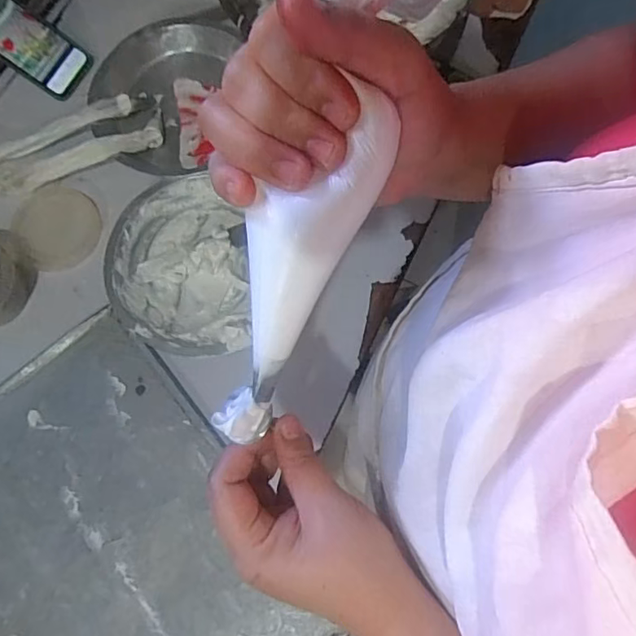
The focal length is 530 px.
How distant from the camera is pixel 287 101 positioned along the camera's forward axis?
0.700ft

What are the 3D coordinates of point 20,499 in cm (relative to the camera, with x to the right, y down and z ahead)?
(-33.6, 20.5, 59.6)

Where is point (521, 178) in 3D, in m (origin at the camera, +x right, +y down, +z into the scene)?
(0.087, -0.060, 0.231)

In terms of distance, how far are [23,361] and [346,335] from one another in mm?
394

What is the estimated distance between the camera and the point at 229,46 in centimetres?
74.8

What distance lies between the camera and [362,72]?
209 mm

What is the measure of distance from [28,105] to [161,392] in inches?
17.63

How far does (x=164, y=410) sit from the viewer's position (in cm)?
62.0

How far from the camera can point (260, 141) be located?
0.728 feet

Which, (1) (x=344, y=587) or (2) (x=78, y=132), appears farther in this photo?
(2) (x=78, y=132)

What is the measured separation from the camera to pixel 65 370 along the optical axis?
636 millimetres

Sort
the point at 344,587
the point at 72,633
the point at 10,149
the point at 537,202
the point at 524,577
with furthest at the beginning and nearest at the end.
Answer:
1. the point at 10,149
2. the point at 72,633
3. the point at 344,587
4. the point at 537,202
5. the point at 524,577

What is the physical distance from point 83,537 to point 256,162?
20.80 inches

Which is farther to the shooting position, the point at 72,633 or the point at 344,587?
the point at 72,633

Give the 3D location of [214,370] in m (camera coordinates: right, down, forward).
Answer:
(-0.123, 0.062, 0.632)

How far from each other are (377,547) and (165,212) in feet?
1.722

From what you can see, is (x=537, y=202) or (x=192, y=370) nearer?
(x=537, y=202)

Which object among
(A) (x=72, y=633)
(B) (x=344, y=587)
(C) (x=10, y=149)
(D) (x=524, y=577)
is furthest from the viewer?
(C) (x=10, y=149)

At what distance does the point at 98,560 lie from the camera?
579 millimetres

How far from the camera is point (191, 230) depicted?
68.2 cm

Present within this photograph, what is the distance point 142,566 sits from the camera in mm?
577

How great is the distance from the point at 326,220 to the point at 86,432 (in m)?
0.509

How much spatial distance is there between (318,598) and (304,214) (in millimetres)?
195
